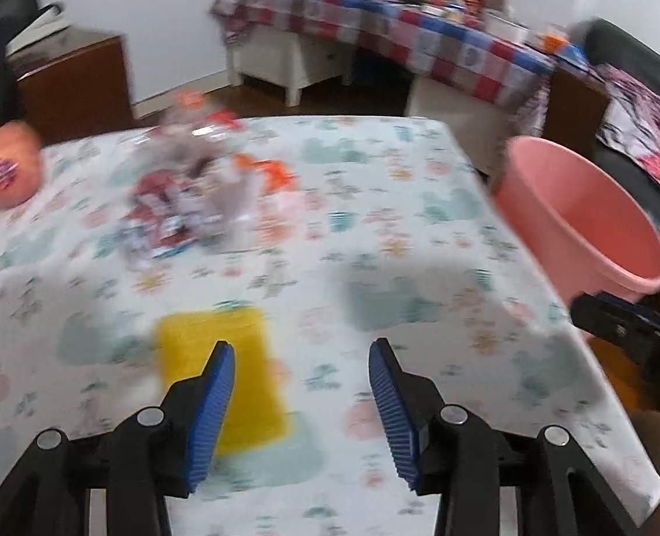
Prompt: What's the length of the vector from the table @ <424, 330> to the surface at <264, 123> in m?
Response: ~0.245m

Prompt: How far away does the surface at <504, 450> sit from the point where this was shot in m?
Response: ~0.070m

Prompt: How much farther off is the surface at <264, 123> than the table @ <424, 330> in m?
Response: ~0.111m

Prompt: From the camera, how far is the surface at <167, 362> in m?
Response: ~0.166m

